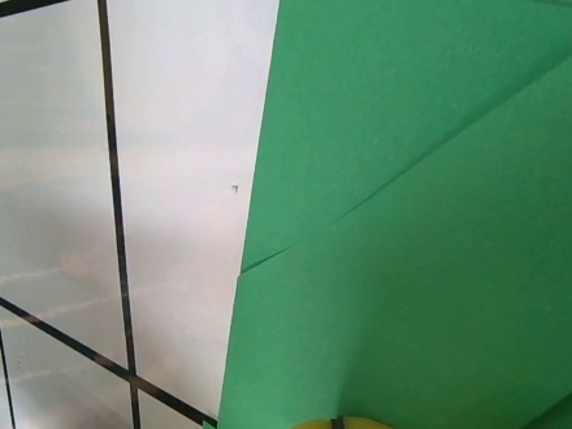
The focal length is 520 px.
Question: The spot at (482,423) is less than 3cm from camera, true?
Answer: no

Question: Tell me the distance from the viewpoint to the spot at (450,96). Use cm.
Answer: 6.9cm

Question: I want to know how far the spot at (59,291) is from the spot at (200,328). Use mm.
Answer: 72mm

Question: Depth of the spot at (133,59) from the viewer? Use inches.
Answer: 4.7in

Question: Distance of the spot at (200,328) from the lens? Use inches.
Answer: 4.6in

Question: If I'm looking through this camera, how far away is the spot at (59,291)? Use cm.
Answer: 16.7cm

